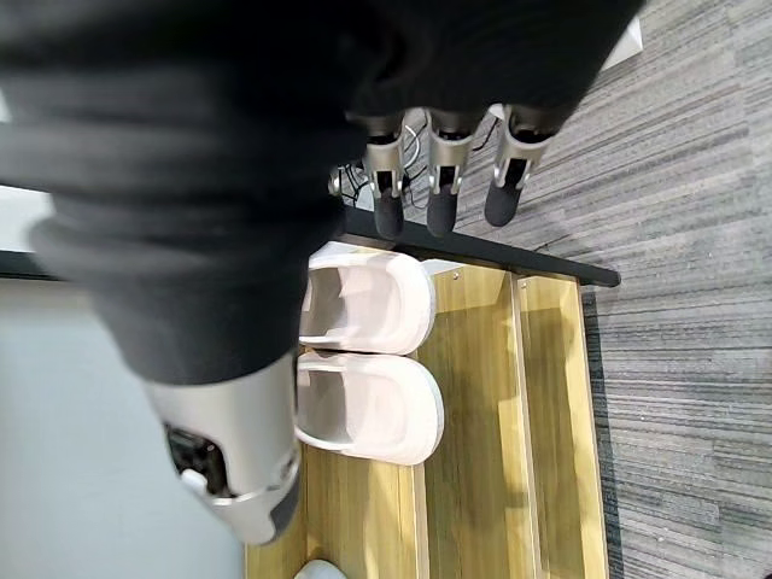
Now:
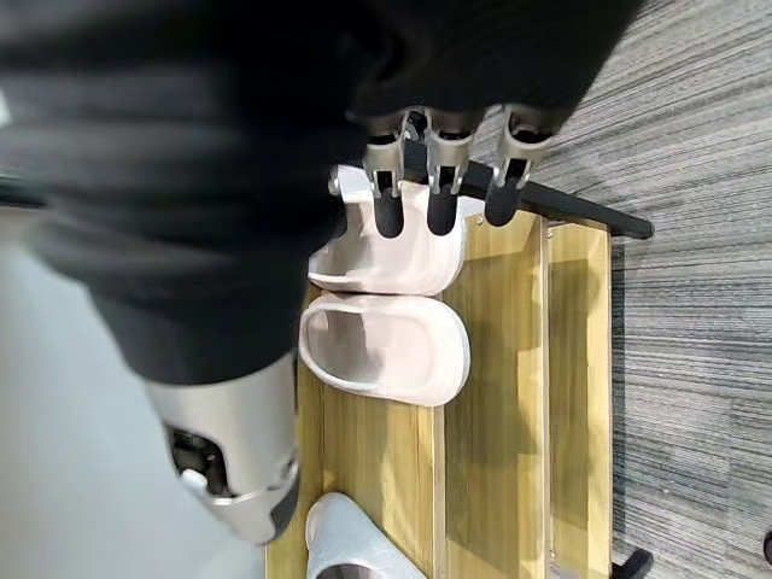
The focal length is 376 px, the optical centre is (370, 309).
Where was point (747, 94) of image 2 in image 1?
[692, 156]
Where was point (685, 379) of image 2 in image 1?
[666, 422]
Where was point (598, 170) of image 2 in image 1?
[565, 224]
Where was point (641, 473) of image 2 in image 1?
[634, 521]
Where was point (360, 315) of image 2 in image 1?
[339, 374]
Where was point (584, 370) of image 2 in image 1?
[567, 417]
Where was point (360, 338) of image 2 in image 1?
[339, 397]
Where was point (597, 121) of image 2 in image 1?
[561, 181]
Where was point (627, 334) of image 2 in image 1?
[607, 378]
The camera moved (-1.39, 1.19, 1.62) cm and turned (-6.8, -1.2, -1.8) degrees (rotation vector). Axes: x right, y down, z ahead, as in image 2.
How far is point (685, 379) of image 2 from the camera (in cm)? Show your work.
Match in image 1: (666, 422)
Lens distortion: small
Without the rotation = (666, 422) rotated by (6.8, 1.2, 1.8) degrees = (667, 385)
Parallax in x = 667 - 685 = -18 px
Pixels from centre = 667 - 370 = 297 px
Depth = (focal length * move right - pixels from centre * move ahead) / parallax = (376 * (-1.39) - 297 * 1.62) / (-18) = (-522.64 - 481.14) / (-18) = -1003.78 / (-18) = 55.8 cm
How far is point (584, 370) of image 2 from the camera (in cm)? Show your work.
Match in image 1: (567, 417)
Lens distortion: small
Without the rotation = (567, 417) rotated by (6.8, 1.2, 1.8) degrees = (569, 377)
Parallax in x = 569 - 584 = -15 px
Pixels from centre = 569 - 370 = 199 px
Depth = (focal length * move right - pixels from centre * move ahead) / parallax = (376 * (-1.39) - 199 * 1.62) / (-15) = (-522.64 - 322.38) / (-15) = -845.02 / (-15) = 56.3 cm
